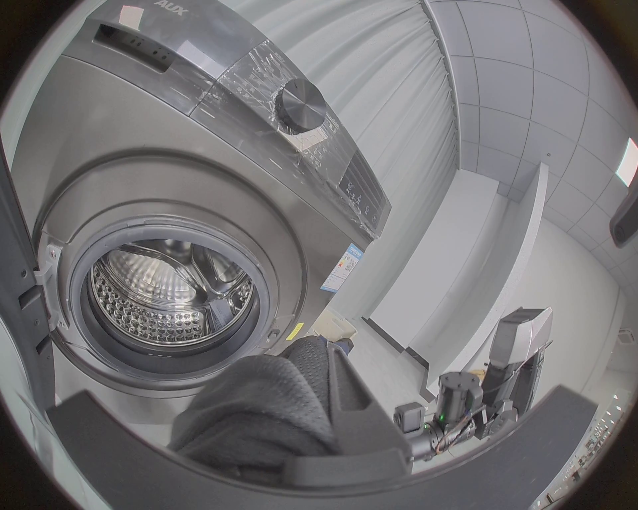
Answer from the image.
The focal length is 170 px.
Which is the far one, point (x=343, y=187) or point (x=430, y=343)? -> Point (x=430, y=343)
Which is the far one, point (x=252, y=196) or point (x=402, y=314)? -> Point (x=402, y=314)
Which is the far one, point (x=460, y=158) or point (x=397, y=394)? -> Point (x=460, y=158)
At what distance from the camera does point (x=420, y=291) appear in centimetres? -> Approx. 210 cm
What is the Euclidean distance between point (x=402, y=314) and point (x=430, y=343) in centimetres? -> Approx. 63 cm
